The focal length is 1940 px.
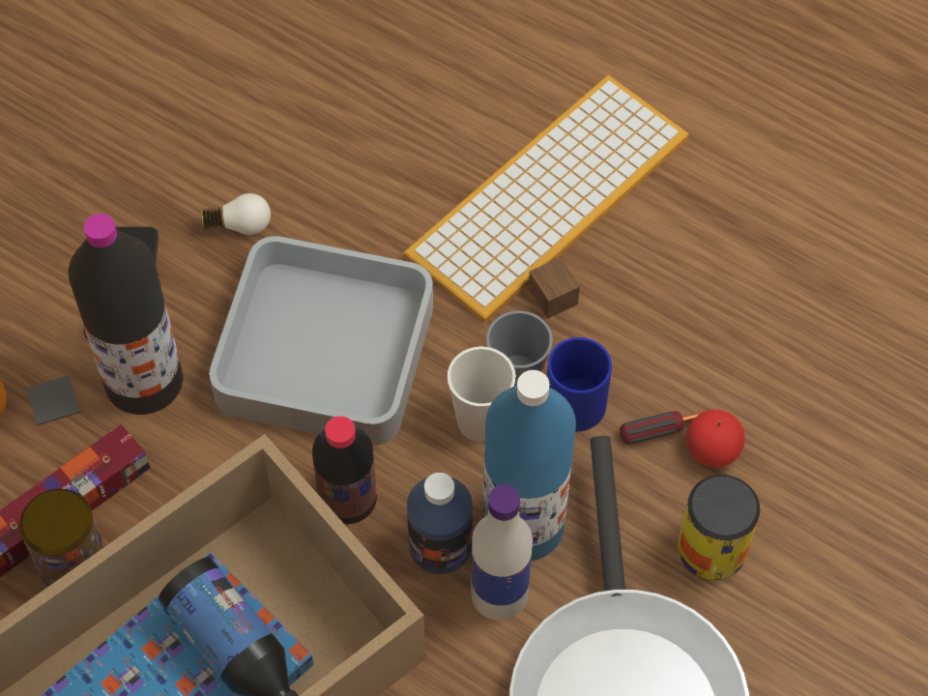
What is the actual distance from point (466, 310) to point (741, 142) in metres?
0.408

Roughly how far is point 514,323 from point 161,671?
536mm

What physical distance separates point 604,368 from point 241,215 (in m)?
0.462

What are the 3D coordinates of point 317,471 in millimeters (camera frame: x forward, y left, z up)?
(2001, 151, -127)

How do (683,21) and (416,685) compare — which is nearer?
(416,685)

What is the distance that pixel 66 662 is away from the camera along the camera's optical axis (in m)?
1.999

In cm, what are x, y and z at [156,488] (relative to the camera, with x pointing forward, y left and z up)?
(210.3, 33.4, -15.3)

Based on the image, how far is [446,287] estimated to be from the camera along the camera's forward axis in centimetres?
221.8

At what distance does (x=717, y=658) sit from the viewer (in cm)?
197.7

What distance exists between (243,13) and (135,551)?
2.578 feet

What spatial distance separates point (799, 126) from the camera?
234.8 cm

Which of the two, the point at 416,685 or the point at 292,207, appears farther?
the point at 292,207

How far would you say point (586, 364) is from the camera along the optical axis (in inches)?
84.19

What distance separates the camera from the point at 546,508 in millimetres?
1957

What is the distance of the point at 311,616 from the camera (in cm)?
202.6

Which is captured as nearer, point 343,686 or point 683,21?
point 343,686

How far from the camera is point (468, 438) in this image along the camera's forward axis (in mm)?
2134

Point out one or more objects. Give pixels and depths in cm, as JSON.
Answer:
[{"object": "bottle", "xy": [126, 318], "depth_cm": 197.2}]
